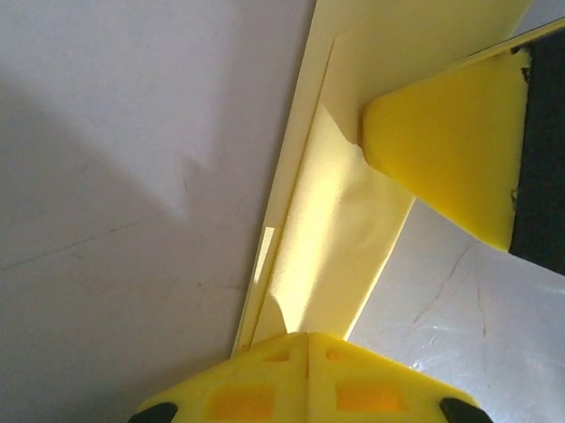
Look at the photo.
Estimate depth: the point at (362, 171). (Unit: mm) Roughly is fine. Don't use digits.
one hundred three millimetres
Estimate how far from the lens the point at (386, 324) is. (Unit: mm) Roughly is fine. Don't use digits.
one hundred sixteen millimetres
Depth of the point at (260, 140) from the viewer? (Unit: mm) Roughly is fine. Don't use digits.
eighty-six millimetres
How far is the point at (249, 341) from me, looking through this camera? (Unit: mm) Roughly is fine. Don't use digits.
eighty-nine millimetres
What's the z-distance of the point at (198, 150) from the camera? (Unit: mm) Roughly is fine. Don't use digits.
seventy-eight millimetres
